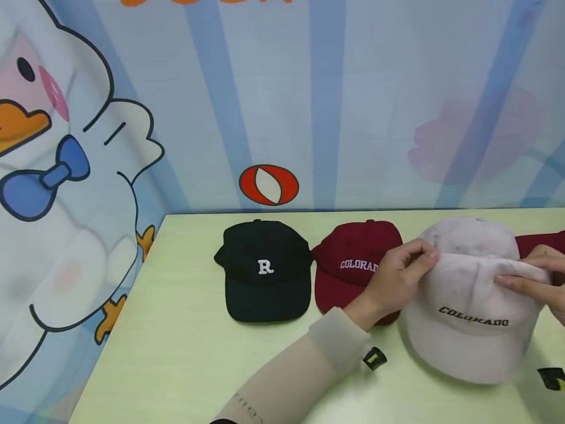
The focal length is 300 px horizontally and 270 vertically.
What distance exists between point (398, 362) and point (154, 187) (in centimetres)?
63.7

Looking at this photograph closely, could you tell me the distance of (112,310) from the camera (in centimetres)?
57.4

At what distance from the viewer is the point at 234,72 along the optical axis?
20.47 inches

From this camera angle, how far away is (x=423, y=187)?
695 millimetres

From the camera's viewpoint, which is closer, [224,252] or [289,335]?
[289,335]

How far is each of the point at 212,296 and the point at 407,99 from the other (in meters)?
0.548

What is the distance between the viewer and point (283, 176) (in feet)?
2.296

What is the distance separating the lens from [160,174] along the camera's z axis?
27.76 inches

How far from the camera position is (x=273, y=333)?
0.542 meters

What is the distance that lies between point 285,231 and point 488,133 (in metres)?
0.438

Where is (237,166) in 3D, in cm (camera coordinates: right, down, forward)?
(-10.1, -11.3, 68.0)

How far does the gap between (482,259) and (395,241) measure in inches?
7.71

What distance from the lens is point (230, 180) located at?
0.717 metres

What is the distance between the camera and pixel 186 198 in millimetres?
760

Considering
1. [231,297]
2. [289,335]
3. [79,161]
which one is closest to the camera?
[79,161]

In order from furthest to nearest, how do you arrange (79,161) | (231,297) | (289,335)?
(231,297) > (289,335) > (79,161)

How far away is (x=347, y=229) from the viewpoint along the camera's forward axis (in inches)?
24.53

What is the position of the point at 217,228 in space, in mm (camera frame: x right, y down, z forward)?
(-163, 47, 766)

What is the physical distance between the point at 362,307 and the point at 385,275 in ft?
0.183

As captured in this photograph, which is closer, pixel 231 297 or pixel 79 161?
pixel 79 161

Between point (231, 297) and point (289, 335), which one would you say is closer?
point (289, 335)

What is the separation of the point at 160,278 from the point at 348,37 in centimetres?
60.1

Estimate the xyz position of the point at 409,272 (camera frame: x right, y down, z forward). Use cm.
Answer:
(16.4, 8.6, 39.3)
